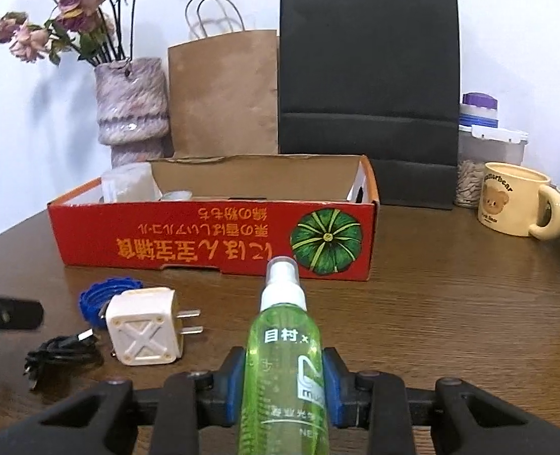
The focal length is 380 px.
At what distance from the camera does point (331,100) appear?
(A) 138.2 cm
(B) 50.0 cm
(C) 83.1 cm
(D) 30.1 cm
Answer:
(B)
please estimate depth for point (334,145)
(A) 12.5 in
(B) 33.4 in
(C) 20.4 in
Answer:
(C)
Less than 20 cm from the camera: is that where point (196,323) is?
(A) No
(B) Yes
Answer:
(A)
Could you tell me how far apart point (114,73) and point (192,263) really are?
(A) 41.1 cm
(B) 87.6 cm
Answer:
(A)
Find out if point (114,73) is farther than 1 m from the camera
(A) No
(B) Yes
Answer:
(A)
